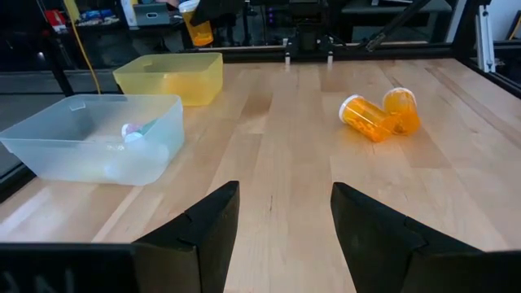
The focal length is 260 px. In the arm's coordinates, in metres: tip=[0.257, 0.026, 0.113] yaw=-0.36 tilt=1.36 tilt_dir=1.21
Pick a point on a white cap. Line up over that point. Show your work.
White cap: at (344, 106)
Spot straight below the gripper: below the picture
Error right in the picture ≈ 0.107 m
Error up in the picture ≈ 0.280 m
Picture right, in the arm's axes = (cos(yaw), sin(yaw)) = (cos(-0.36), sin(-0.36)) = (0.936, -0.352)
Picture up, in the arm's axes = (-sin(yaw), cos(yaw)) = (0.352, 0.936)
Move = error right × picture right + error up × picture up = 0.107 × (0.936, -0.352) + 0.280 × (0.352, 0.936) = (0.199, 0.224) m
Goal = tip + move = (0.257, 0.026) + (0.199, 0.224) = (0.456, 0.250) m
Length of the move = √(0.199² + 0.224²) = 0.300 m
Lined up before moving (within 0.02 m)? 0.300 ≥ 0.02, so no
